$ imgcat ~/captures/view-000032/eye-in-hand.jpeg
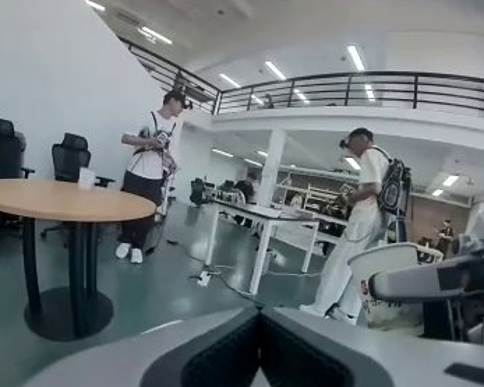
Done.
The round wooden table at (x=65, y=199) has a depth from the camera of seventy-nine centimetres.
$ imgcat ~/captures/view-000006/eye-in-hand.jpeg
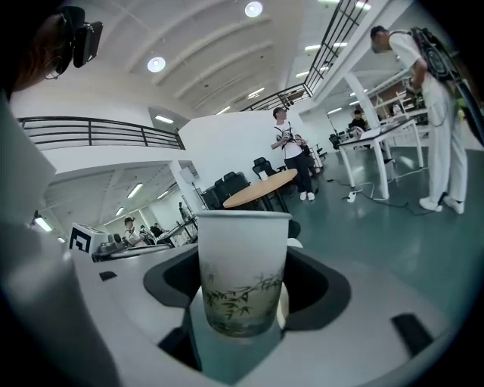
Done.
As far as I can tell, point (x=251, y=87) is five hundred thirty-three centimetres from the camera.
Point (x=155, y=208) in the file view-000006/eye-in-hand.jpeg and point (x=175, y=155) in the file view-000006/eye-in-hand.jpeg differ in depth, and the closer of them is point (x=175, y=155) in the file view-000006/eye-in-hand.jpeg.
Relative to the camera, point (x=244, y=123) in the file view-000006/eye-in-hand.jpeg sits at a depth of three hundred nine centimetres.
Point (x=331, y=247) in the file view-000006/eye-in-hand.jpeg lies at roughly eighty-four centimetres from the camera.
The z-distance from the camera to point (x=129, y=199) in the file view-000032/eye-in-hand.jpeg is one hundred fifteen centimetres.
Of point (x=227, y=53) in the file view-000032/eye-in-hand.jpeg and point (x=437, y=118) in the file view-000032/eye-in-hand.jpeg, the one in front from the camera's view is point (x=437, y=118) in the file view-000032/eye-in-hand.jpeg.
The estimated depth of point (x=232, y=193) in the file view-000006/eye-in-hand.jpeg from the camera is two hundred eighty-four centimetres.
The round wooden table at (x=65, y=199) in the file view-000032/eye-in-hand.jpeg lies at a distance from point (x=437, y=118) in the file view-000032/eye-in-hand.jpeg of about four hundred fourteen centimetres.
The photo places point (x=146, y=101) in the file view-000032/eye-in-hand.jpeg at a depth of three hundred six centimetres.
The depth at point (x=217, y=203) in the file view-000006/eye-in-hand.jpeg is three hundred three centimetres.
